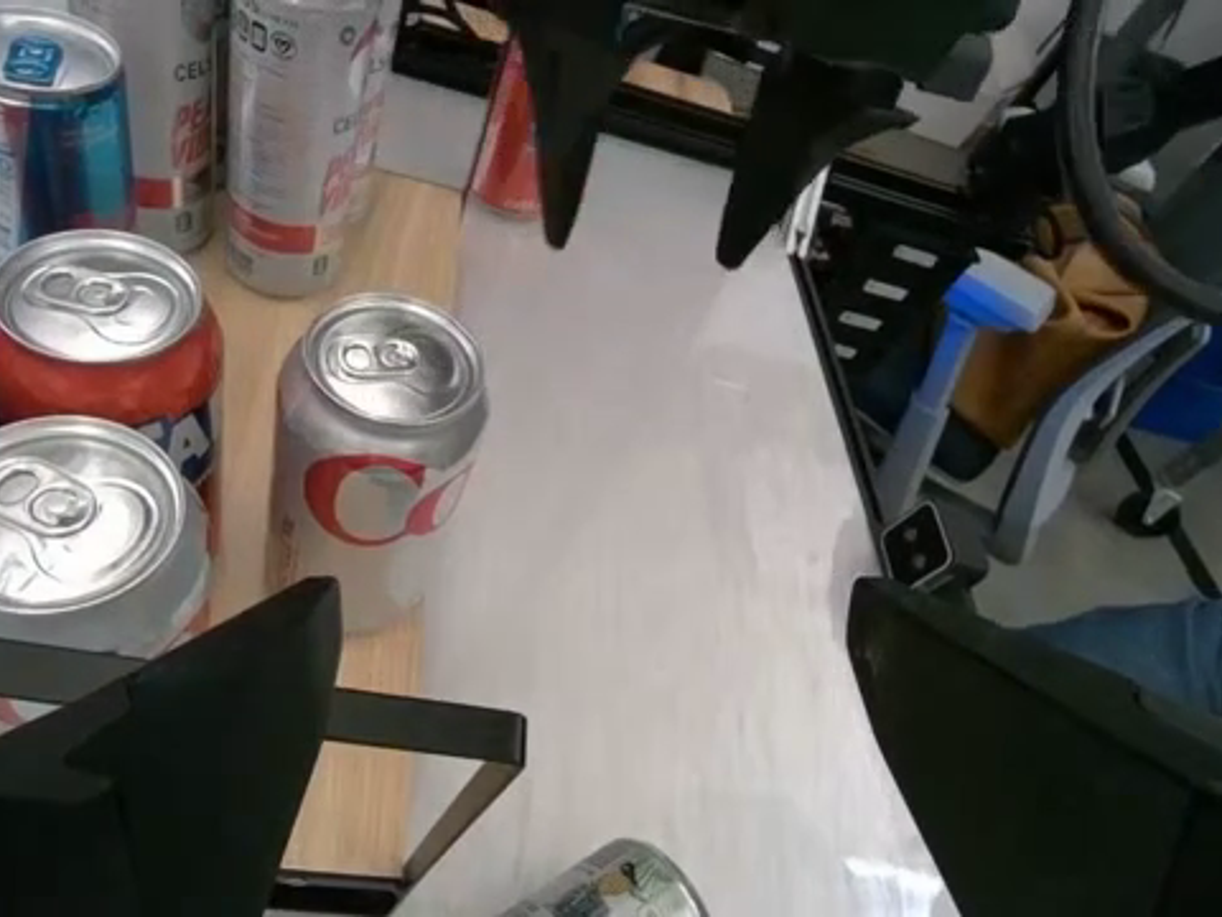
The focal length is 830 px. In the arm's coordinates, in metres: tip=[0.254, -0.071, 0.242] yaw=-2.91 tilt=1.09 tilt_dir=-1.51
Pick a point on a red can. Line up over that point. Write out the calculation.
Red can: at (103, 342)
Where the gripper would land: below the picture
Error right in the picture ≈ -0.100 m
Error up in the picture ≈ 0.112 m
Picture right, in the arm's axes = (cos(yaw), sin(yaw)) = (cos(-2.91), sin(-2.91)) = (-0.973, -0.230)
Picture up, in the arm's axes = (-sin(yaw), cos(yaw)) = (0.230, -0.973)
Move = error right · picture right + error up · picture up = -0.100 · (-0.973, -0.230) + 0.112 · (0.230, -0.973) = (0.123, -0.086) m
New position = tip + move = (0.254, -0.071) + (0.123, -0.086) = (0.377, -0.157) m
Length of the move = √(0.123² + (-0.086)²) = 0.150 m
Already lined up (within 0.02 m)? 0.150 ≥ 0.02, so no
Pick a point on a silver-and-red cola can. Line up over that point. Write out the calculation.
Silver-and-red cola can: at (385, 406)
Where the gripper would land: below the picture
Error right in the picture ≈ -0.024 m
Error up in the picture ≈ 0.107 m
Picture right, in the arm's axes = (cos(yaw), sin(yaw)) = (cos(-2.91), sin(-2.91)) = (-0.973, -0.230)
Picture up, in the arm's axes = (-sin(yaw), cos(yaw)) = (0.230, -0.973)
Move = error right · picture right + error up · picture up = -0.024 · (-0.973, -0.230) + 0.107 · (0.230, -0.973) = (0.048, -0.099) m
New position = tip + move = (0.254, -0.071) + (0.048, -0.099) = (0.302, -0.170) m
Length of the move = √(0.048² + (-0.099)²) = 0.110 m
Already lined up (within 0.02 m)? 0.110 ≥ 0.02, so no
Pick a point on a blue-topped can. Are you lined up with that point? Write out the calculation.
Blue-topped can: at (34, 62)
Where the gripper would land: below the picture
Error right in the picture ≈ -0.153 m
Error up in the picture ≈ 0.215 m
Picture right, in the arm's axes = (cos(yaw), sin(yaw)) = (cos(-2.91), sin(-2.91)) = (-0.973, -0.230)
Picture up, in the arm's axes = (-sin(yaw), cos(yaw)) = (0.230, -0.973)
Move = error right · picture right + error up · picture up = -0.153 · (-0.973, -0.230) + 0.215 · (0.230, -0.973) = (0.198, -0.174) m
New position = tip + move = (0.254, -0.071) + (0.198, -0.174) = (0.452, -0.245) m
Length of the move = √(0.198² + (-0.174)²) = 0.264 m
Lined up (within 0.02 m)? 0.264 ≥ 0.02, so no
